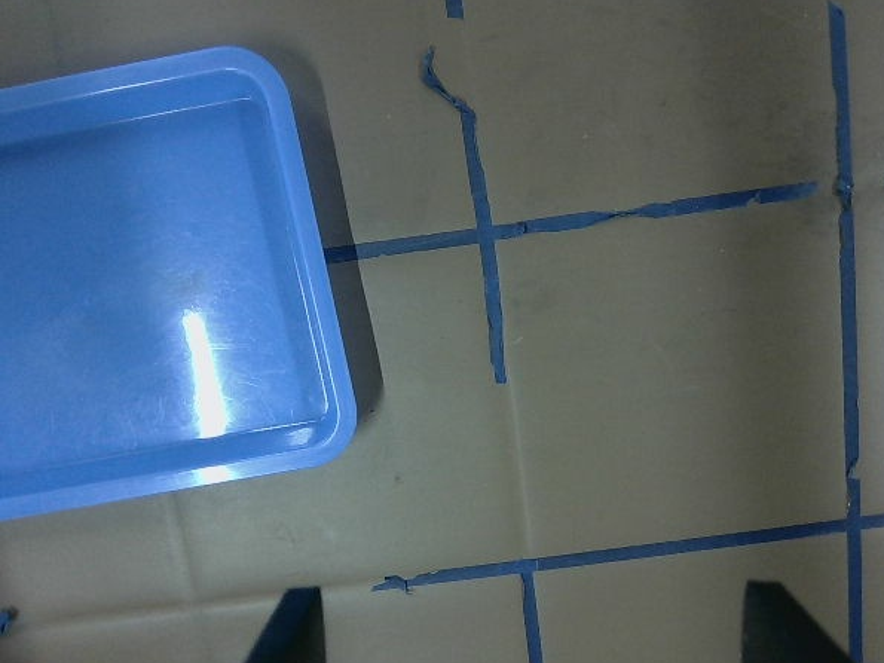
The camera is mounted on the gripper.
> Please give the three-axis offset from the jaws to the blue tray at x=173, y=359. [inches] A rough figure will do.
9in to the left / 1in up / 12in forward
